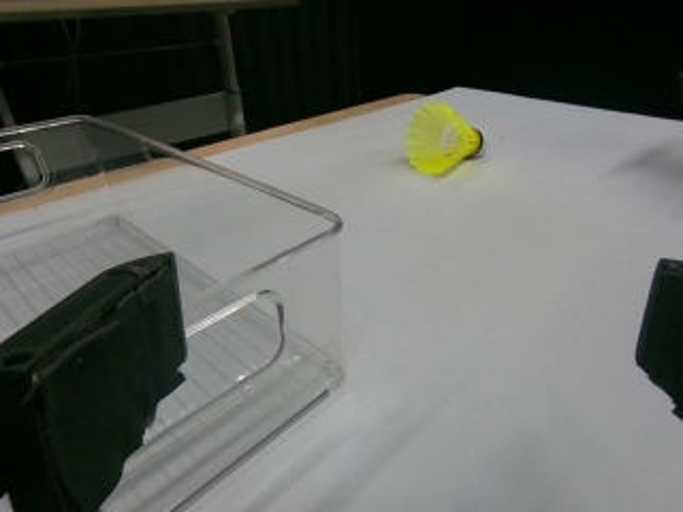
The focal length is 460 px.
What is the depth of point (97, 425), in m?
0.062
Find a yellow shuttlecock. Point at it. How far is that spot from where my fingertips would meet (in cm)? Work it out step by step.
Where the fingertips would meet: at (409, 282), depth ≈ 11.2 cm
Yellow shuttlecock: at (442, 137), depth ≈ 43.6 cm
Ahead = object depth - fingertip depth = 43.6 - 11.2 = 32.4 cm
Right of the fingertips ≈ 6.3 cm
Down from the fingertips ≈ -11.8 cm
Straight-line distance = √(ahead² + right² + down²) = √(32.4² + 6.3² + (-11.8)²) = 35.1 cm
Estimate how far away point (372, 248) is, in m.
0.304
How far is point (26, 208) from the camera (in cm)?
33.6
